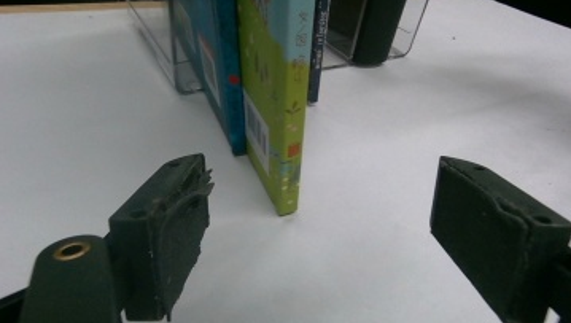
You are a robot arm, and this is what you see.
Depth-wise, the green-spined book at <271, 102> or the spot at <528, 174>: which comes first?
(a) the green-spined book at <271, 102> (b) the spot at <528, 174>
a

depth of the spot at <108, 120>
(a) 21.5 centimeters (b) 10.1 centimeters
a

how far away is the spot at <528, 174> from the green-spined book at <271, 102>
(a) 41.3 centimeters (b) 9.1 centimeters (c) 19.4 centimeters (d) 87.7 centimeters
c

